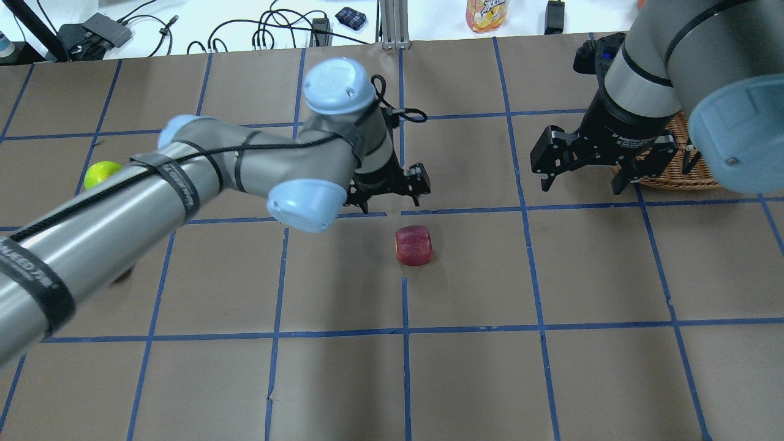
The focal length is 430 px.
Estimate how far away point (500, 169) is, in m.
0.91
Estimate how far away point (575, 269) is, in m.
0.82
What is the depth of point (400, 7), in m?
0.95
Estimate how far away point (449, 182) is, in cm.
90.7
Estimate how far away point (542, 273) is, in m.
0.82
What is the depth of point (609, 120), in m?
0.42
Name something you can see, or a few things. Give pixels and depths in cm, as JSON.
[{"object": "grey usb hub", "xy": [111, 30], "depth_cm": 122.6}, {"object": "black power adapter", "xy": [554, 11], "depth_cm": 118.2}, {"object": "small dark blue pouch", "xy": [354, 19], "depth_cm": 120.4}, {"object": "aluminium frame post", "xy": [393, 14], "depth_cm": 97.2}, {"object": "yellow juice bottle", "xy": [482, 16], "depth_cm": 113.9}]
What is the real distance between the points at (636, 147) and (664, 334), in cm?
48.8
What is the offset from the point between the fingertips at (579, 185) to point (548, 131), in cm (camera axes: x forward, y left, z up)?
-7.9, 7.0, 5.4
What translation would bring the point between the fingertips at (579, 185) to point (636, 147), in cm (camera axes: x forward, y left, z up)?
-13.1, 0.0, 2.8
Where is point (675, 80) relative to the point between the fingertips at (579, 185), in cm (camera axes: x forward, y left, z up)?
-25.6, 4.2, 5.4
